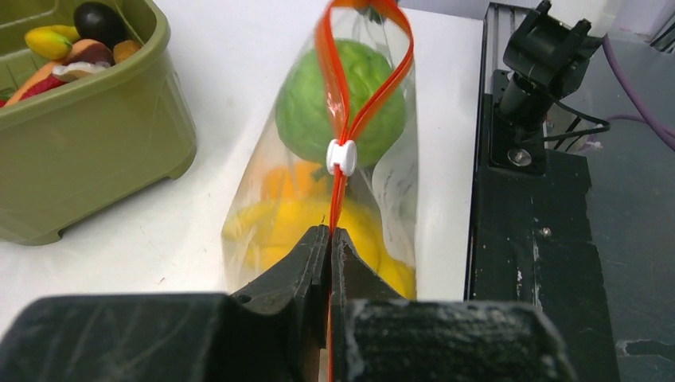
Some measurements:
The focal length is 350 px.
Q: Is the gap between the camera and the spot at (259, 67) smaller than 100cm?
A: Yes.
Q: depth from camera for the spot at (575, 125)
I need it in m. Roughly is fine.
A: 0.48m.
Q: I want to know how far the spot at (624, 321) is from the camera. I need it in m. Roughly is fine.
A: 0.34m.
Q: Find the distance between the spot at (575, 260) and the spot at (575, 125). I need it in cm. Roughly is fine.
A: 22cm.
